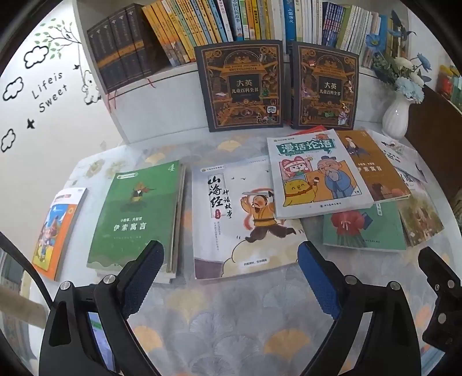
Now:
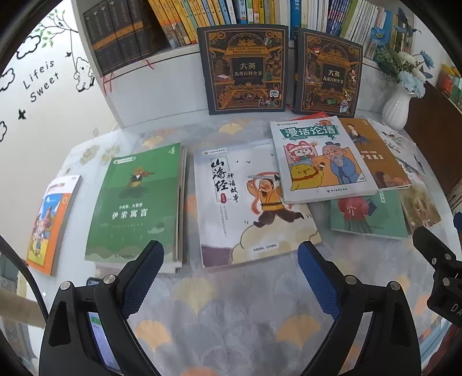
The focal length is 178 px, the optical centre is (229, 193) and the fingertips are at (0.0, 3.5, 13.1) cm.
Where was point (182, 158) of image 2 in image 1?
[181, 175]
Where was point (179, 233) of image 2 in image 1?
[174, 246]
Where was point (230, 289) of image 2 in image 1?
[221, 300]
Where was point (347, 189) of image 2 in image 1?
[341, 203]
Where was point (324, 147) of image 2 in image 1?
[319, 161]
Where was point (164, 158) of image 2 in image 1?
[164, 175]
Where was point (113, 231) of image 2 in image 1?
[114, 241]
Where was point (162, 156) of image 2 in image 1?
[162, 173]
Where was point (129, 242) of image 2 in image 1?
[127, 252]
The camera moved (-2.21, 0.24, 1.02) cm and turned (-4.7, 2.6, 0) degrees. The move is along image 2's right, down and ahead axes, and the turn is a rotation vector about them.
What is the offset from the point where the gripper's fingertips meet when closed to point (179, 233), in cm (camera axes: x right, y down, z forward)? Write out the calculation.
Match in image 1: (174, 246)
Lens distortion: too large to triangulate
Depth by eye ≈ 22.8 cm
Right of the camera ≈ -6.7 cm
Down from the camera ≈ 5.4 cm
From the fingertips = (right, down, depth) − fingertips = (-6.7, 5.4, 22.8) − (0.0, 3.5, 13.1) = (-6.7, 1.9, 9.7) cm
If I closed now, would that point be between the fingertips? no
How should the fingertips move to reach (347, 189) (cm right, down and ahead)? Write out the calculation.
Match in image 1: (341, 203)
Lens distortion: too large to triangulate
Depth by eye ≈ 23.1 cm
Right of the camera ≈ 18.3 cm
Down from the camera ≈ -0.6 cm
From the fingertips = (right, down, depth) − fingertips = (18.3, -0.6, 23.1) − (0.0, 3.5, 13.1) = (18.3, -4.1, 10.0) cm
If I closed now, would that point be between the fingertips? no
